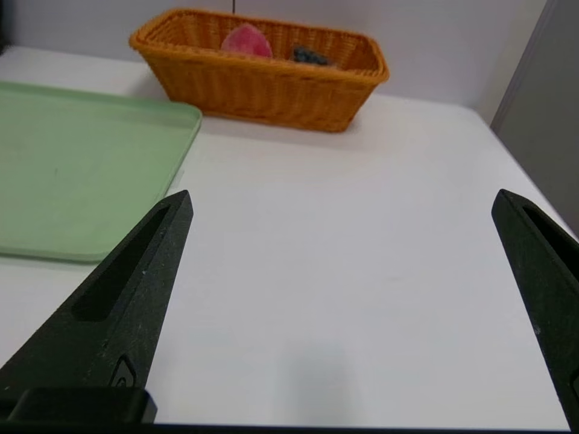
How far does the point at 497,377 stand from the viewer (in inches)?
9.66

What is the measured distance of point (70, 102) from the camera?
0.471 meters

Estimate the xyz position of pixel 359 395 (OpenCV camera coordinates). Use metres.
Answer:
(0.041, 0.106, 0.228)

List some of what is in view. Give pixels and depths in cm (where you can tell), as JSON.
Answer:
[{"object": "berries", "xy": [310, 56]}, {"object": "tray", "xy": [38, 168], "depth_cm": 36.2}]

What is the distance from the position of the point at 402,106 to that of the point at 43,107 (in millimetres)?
475

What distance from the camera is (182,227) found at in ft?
0.369

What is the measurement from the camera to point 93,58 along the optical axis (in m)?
0.594

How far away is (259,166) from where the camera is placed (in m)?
0.414

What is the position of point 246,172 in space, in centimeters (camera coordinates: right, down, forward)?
(-4.2, -4.5, 40.0)

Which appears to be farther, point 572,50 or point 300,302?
point 572,50

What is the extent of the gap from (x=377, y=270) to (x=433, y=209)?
4.64 inches

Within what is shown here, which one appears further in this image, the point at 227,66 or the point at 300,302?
the point at 227,66

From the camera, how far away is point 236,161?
415mm

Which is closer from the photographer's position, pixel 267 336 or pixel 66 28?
pixel 267 336

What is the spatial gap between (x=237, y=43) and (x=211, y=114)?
10.3 centimetres

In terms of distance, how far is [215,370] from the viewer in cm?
23.2

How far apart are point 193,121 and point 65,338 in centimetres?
42.8

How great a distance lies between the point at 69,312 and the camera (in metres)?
0.075
